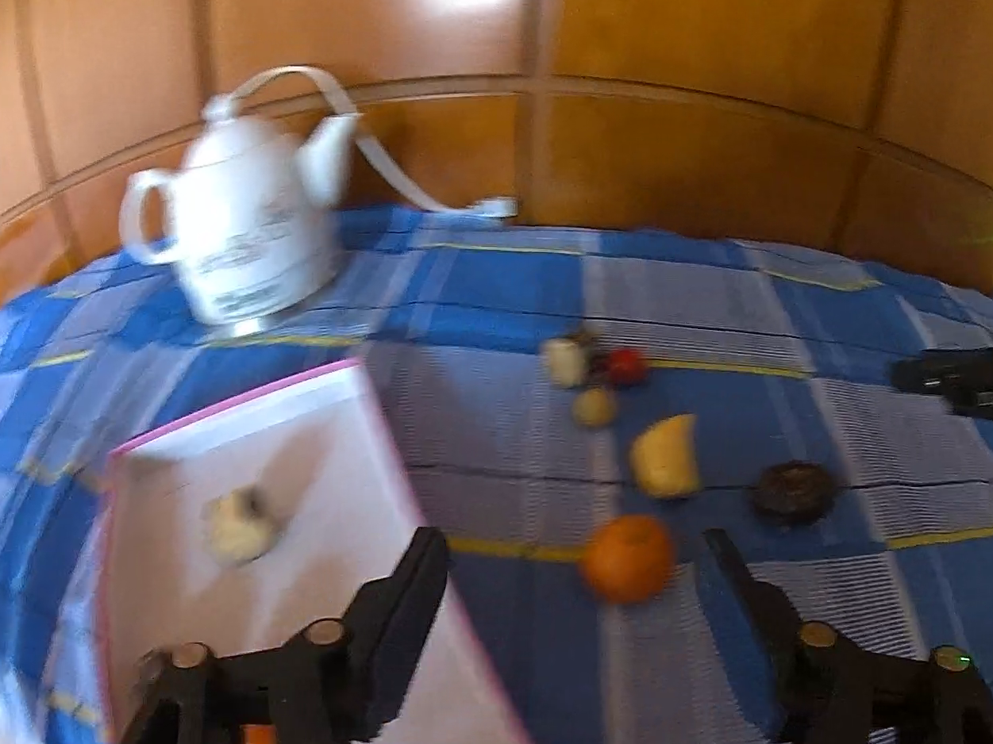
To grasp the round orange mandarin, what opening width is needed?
It's about 4.3cm across.
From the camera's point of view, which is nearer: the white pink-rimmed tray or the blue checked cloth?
The white pink-rimmed tray.
